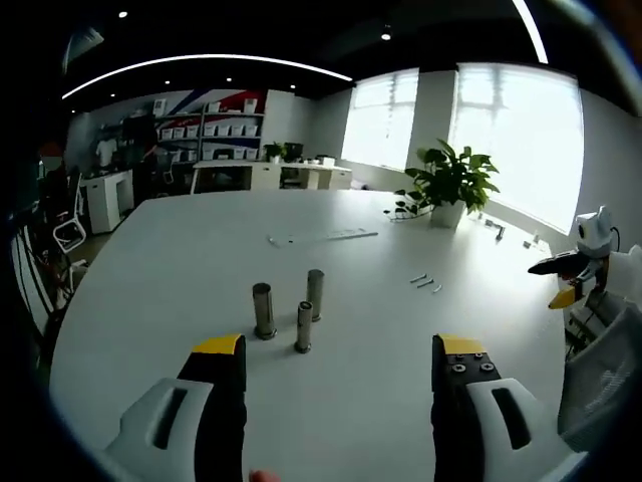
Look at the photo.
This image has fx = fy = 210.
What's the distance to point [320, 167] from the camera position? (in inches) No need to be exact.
The depth is 132 in.
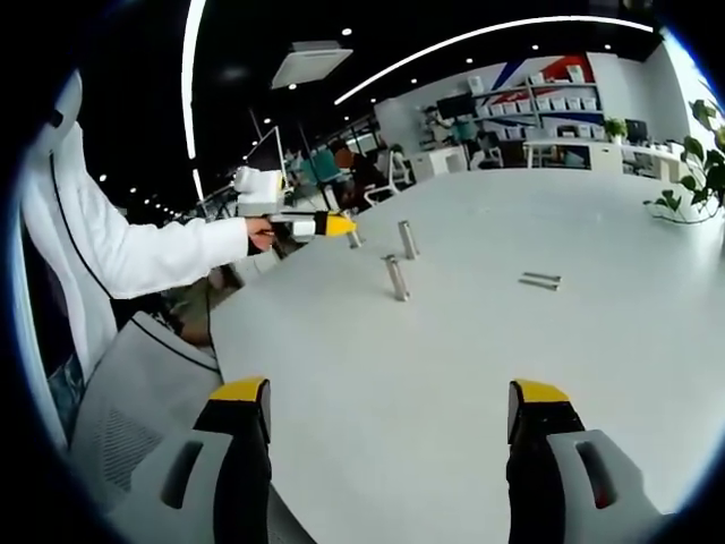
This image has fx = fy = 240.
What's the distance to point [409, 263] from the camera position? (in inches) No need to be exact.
The depth is 16 in.
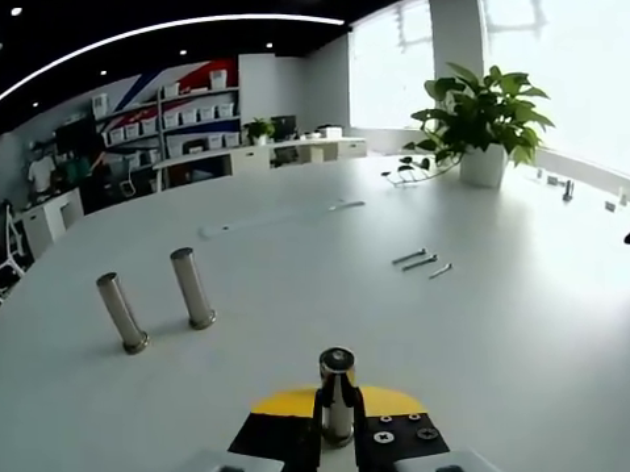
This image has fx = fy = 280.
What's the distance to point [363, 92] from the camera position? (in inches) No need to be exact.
The depth is 153 in.
